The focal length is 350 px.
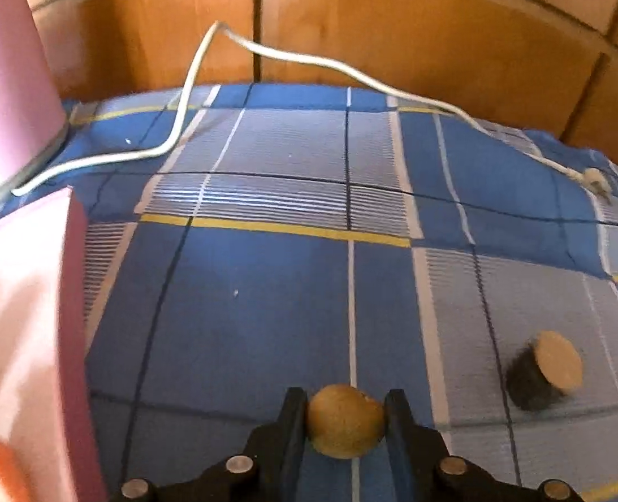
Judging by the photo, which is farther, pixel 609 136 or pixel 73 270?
pixel 609 136

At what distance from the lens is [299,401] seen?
3.84 inches

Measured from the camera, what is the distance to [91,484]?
0.085m

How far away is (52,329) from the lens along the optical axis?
0.111 m

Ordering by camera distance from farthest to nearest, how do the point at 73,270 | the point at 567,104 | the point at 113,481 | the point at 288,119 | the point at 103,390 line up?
the point at 567,104 → the point at 288,119 → the point at 73,270 → the point at 103,390 → the point at 113,481

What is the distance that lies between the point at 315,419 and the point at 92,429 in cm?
10.1

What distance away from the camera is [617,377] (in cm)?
14.0

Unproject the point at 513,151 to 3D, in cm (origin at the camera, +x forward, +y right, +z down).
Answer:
(24.6, 16.6, -9.0)

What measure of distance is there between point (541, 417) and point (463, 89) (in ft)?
1.111

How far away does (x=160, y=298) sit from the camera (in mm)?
161

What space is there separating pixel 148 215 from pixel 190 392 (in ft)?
0.379

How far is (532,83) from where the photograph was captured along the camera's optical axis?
307mm

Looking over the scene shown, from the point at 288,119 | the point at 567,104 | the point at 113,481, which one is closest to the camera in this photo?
the point at 113,481

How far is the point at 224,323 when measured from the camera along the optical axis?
155mm

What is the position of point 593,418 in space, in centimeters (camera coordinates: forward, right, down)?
(12.4, 15.3, 8.4)

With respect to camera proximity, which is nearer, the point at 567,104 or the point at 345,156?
the point at 345,156

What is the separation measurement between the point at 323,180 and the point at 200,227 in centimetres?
8.6

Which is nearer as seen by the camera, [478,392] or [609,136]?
[478,392]

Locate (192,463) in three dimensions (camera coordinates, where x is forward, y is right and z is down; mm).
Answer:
(111, -48, 80)

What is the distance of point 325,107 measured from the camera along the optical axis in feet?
0.964

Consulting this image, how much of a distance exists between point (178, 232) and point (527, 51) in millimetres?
383

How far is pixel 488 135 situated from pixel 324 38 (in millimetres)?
188

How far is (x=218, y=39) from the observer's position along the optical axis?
0.313 m
